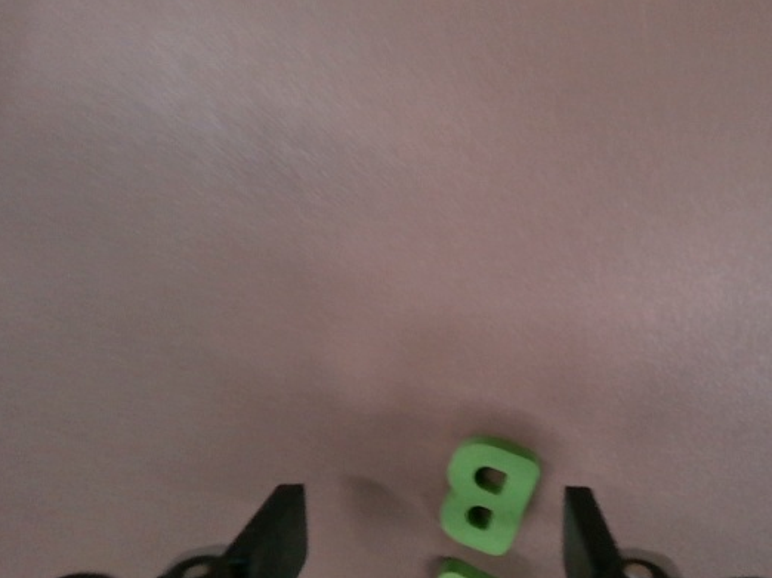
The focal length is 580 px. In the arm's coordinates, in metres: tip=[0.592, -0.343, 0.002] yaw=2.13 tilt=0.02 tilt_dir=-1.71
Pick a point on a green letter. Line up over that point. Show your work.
Green letter: at (482, 512)
Where the gripper would land: (435, 518)
Error right in the picture ≈ 0.015 m
Error up in the picture ≈ 0.003 m
Picture right, in the arm's axes = (cos(yaw), sin(yaw)) = (cos(2.13), sin(2.13)) = (-0.531, 0.848)
Picture up, in the arm's axes = (-sin(yaw), cos(yaw)) = (-0.848, -0.531)
Move = error right * picture right + error up * picture up = 0.015 * (-0.531, 0.848) + 0.003 * (-0.848, -0.531) = (-0.011, 0.011) m
New position = tip + move = (0.592, -0.343) + (-0.011, 0.011) = (0.581, -0.332) m
Length of the move = sqrt((-0.011)^2 + 0.011^2) = 0.016 m
Lined up to begin with (within 0.02 m)? 0.016 < 0.02, so yes
